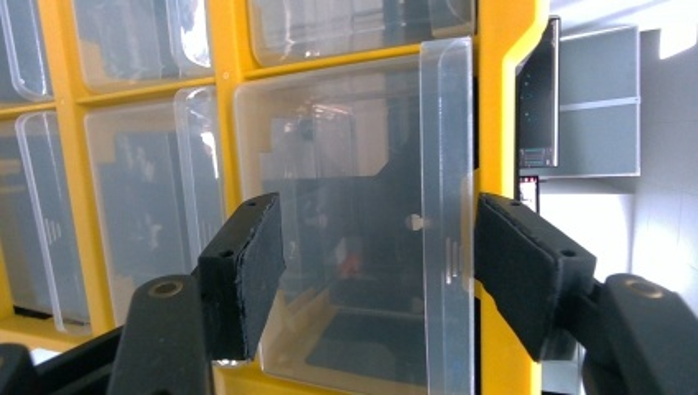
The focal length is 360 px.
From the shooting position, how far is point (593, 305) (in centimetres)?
6.3

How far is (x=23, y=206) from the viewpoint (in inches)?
8.04

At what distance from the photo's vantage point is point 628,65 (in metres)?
1.531

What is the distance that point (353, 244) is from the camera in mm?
117

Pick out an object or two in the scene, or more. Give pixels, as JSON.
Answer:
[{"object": "clear drawer", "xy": [448, 206]}]

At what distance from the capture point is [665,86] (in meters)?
2.116

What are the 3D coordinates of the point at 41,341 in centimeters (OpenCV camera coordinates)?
(-16.3, 7.7, 19.0)

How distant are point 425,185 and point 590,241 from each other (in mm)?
3194

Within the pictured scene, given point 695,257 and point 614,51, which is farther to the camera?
point 695,257

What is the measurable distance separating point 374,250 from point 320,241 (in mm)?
28

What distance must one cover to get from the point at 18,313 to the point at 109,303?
3.48 inches

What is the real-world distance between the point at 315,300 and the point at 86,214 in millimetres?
127

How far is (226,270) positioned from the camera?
0.073 m

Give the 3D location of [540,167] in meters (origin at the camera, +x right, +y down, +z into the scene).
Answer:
(0.767, -0.121, 1.414)

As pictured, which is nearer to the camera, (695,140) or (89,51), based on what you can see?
(89,51)

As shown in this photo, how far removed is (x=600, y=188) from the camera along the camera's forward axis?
268.6 centimetres

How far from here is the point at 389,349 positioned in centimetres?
11.2
